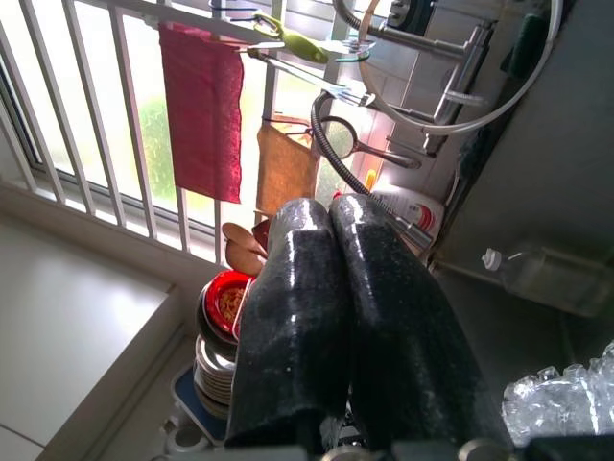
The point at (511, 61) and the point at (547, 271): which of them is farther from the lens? point at (547, 271)
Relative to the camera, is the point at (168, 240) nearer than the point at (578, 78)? no
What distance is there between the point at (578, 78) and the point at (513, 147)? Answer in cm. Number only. 9.9
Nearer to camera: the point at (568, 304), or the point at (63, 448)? point at (568, 304)
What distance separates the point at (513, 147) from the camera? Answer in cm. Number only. 49.7
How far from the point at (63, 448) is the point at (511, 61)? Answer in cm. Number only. 125.8
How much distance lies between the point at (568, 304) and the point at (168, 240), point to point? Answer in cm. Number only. 103.4
